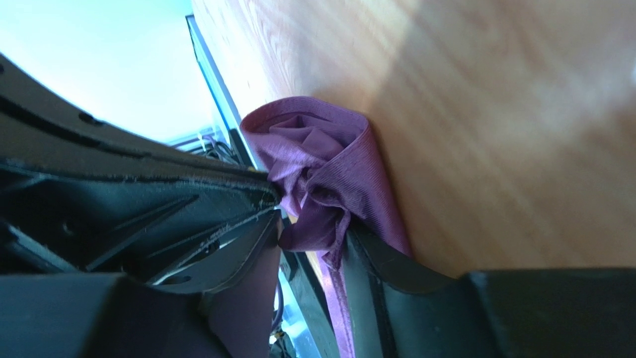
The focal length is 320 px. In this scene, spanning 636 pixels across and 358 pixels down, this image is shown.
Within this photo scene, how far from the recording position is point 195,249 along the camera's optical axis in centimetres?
14.5

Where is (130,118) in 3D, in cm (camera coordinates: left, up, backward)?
(35.2, 11.5, -61.0)

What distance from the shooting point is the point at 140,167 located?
12.2 cm

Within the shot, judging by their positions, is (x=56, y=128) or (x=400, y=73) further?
(x=56, y=128)

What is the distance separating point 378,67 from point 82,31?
1.770ft

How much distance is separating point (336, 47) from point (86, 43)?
523mm

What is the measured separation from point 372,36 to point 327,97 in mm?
46

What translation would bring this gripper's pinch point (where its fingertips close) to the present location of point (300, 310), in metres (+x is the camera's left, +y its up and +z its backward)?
(0.016, -0.151, -0.256)

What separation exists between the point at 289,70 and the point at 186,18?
42.9cm

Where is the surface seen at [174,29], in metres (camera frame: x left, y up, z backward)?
(0.224, 0.239, -0.510)

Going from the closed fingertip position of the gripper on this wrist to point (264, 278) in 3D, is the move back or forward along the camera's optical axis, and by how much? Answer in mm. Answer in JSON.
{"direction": "back", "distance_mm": 42}

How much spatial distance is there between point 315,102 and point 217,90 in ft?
1.163

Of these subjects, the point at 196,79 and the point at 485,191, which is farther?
the point at 196,79

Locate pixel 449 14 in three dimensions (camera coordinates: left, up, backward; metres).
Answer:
(-0.030, 0.035, -0.069)

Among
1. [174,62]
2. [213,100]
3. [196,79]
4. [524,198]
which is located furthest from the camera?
[196,79]

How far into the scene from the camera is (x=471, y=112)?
7.3cm

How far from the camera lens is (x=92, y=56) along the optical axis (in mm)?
495

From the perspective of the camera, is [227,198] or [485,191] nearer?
[485,191]

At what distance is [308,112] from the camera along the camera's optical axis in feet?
0.470

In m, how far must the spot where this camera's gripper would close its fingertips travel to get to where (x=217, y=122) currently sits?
0.461

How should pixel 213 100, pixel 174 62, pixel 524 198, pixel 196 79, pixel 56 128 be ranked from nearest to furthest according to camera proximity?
1. pixel 524 198
2. pixel 56 128
3. pixel 213 100
4. pixel 174 62
5. pixel 196 79

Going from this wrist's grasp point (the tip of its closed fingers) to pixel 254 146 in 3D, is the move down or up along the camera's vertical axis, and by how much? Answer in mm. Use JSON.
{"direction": "up", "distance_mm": 31}

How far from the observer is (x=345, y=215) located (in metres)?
0.124

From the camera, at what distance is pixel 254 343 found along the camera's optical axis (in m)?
0.091

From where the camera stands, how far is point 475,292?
37 millimetres

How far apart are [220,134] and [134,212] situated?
20.22 inches

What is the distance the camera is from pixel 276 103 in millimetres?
152
